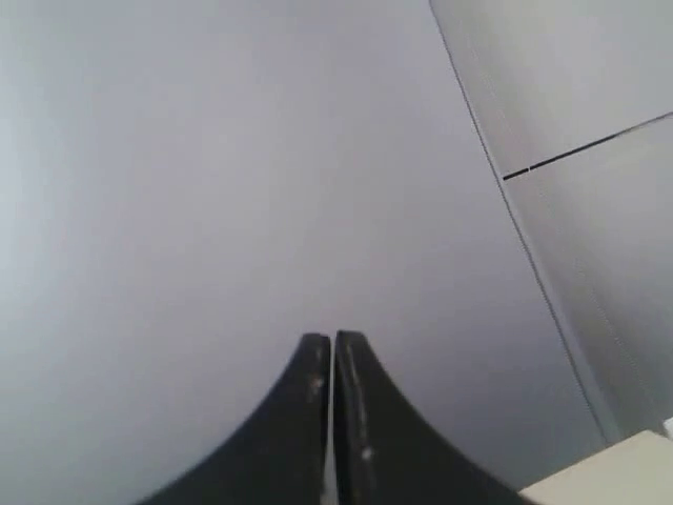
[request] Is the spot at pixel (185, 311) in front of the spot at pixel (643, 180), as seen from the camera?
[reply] Yes.
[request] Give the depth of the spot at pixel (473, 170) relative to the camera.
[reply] Its depth is about 95.0 centimeters.
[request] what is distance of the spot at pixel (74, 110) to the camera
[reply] It's roughly 84.3 centimeters from the lens.
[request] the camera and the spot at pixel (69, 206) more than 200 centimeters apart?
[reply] No.
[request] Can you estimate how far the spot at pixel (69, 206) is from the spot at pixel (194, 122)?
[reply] That's roughly 23.6 centimeters.
